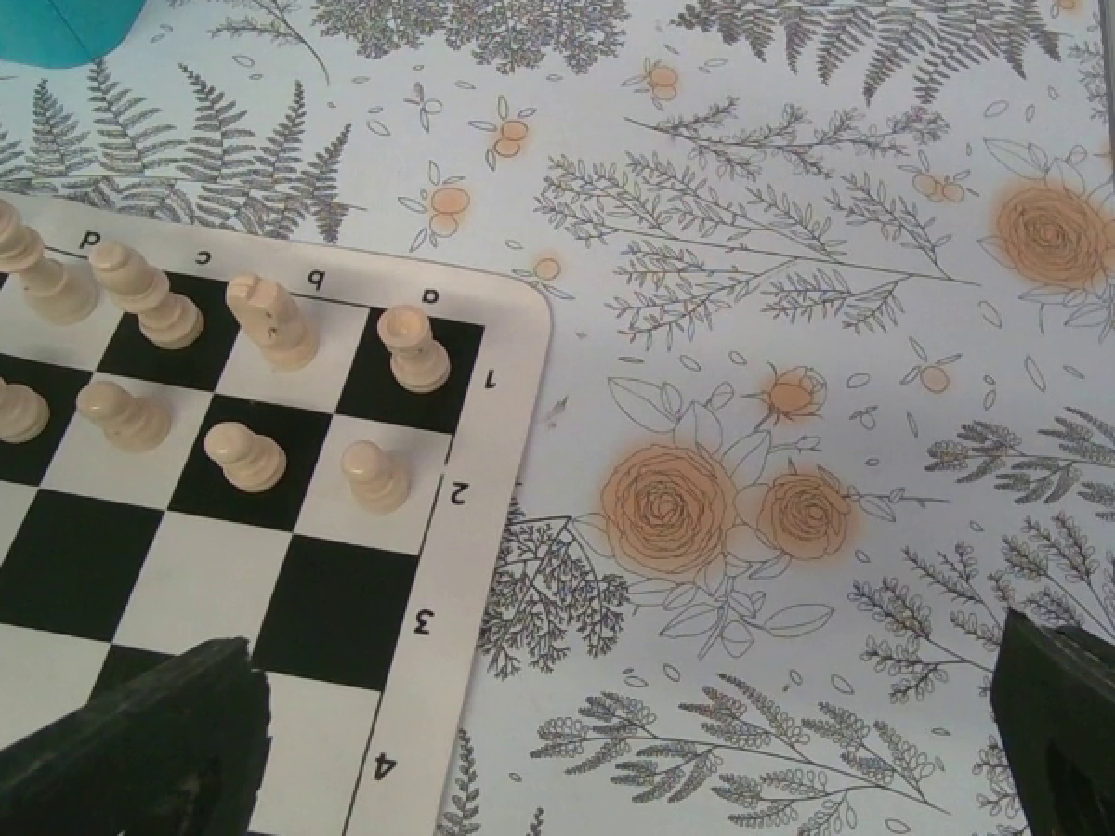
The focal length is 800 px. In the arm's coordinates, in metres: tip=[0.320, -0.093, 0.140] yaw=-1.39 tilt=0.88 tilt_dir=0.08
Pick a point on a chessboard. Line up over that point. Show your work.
Chessboard: at (56, 556)
Where the gripper would land: (599, 725)
Offset right in the image ≈ -0.152 m
Offset up in the image ≈ 0.042 m
Image right, in the arm's axes = (cos(yaw), sin(yaw)) = (cos(-1.39), sin(-1.39)) = (0.180, -0.984)
Image up, in the arm's axes = (-sin(yaw), cos(yaw)) = (0.984, 0.180)
Move = offset right * image right + offset up * image up = -0.152 * (0.180, -0.984) + 0.042 * (0.984, 0.180) = (0.014, 0.157) m
New position = tip + move = (0.320, -0.093) + (0.014, 0.157) = (0.334, 0.064) m
Length of the move = sqrt(0.014^2 + 0.157^2) = 0.158 m
Lined up already (within 0.02 m)? 0.158 >= 0.02, so no
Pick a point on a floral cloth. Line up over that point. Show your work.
Floral cloth: at (762, 140)
Where the gripper would land: (599, 725)
Offset right in the image ≈ 0.056 m
Offset up in the image ≈ 0.198 m
Image right, in the arm's axes = (cos(yaw), sin(yaw)) = (cos(-1.39), sin(-1.39)) = (0.180, -0.984)
Image up, in the arm's axes = (-sin(yaw), cos(yaw)) = (0.984, 0.180)
Move = offset right * image right + offset up * image up = 0.056 * (0.180, -0.984) + 0.198 * (0.984, 0.180) = (0.205, -0.019) m
New position = tip + move = (0.320, -0.093) + (0.205, -0.019) = (0.525, -0.112) m
Length of the move = sqrt(0.205^2 + (-0.019)^2) = 0.206 m
Lined up already (within 0.02 m)? 0.206 >= 0.02, so no
